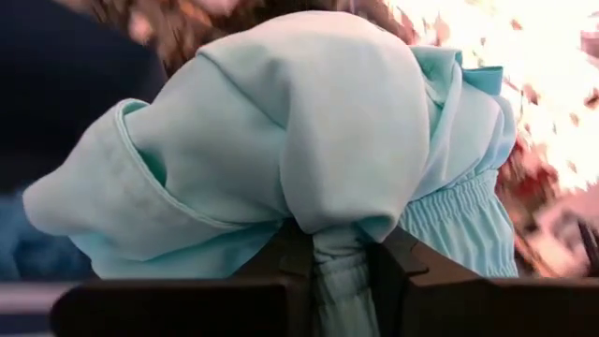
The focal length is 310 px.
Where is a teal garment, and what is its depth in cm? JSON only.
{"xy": [321, 124], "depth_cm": 7.8}
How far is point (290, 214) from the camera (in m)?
0.091
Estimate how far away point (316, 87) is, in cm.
8.0
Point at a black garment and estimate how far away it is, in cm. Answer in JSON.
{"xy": [76, 66], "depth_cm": 43.6}
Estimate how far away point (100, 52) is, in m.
0.438
